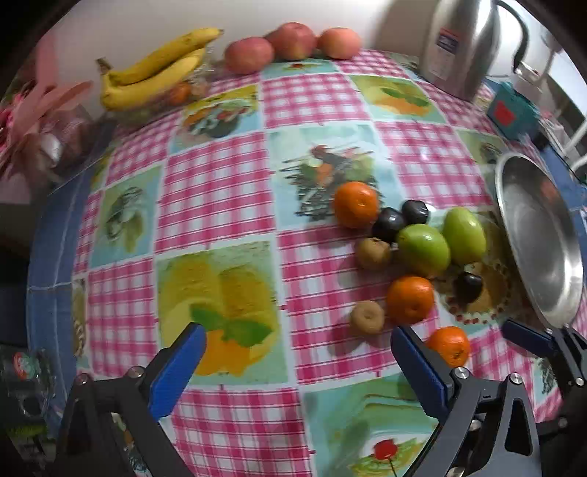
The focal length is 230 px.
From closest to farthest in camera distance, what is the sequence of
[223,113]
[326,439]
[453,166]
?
[326,439]
[453,166]
[223,113]

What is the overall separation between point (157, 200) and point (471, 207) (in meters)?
0.325

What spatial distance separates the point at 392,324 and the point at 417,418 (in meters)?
0.084

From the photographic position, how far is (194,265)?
17.7 centimetres

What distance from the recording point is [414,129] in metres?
0.202

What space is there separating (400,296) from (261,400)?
123 mm

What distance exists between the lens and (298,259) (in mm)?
172

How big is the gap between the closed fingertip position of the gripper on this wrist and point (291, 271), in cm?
4.7

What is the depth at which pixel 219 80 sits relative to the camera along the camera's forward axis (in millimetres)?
267

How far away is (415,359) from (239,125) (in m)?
0.266

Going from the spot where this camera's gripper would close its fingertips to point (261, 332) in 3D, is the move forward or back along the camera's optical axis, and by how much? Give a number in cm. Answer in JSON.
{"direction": "forward", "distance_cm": 2.8}

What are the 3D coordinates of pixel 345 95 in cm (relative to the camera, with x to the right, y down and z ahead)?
(6.0, -20.2, 22.2)

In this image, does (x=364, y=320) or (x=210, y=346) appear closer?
(x=364, y=320)

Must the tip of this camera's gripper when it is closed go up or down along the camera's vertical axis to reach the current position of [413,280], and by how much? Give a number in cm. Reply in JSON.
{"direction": "up", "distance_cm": 2.0}

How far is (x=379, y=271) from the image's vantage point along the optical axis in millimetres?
163

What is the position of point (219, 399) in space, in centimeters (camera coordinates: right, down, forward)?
(-6.1, 10.9, 14.3)

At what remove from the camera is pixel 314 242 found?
0.175 metres

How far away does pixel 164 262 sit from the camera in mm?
181

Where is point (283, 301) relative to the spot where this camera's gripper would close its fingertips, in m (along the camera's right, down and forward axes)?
(-0.010, -0.003, 0.033)

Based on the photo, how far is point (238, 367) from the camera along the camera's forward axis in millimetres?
151

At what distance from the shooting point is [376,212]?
157 mm

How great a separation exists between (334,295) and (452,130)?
0.258m

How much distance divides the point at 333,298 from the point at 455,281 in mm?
107

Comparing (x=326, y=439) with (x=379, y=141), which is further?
(x=379, y=141)

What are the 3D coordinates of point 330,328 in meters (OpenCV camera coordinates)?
(0.024, 0.050, 0.155)

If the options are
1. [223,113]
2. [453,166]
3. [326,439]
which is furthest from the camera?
[223,113]

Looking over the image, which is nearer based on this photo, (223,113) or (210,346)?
(210,346)
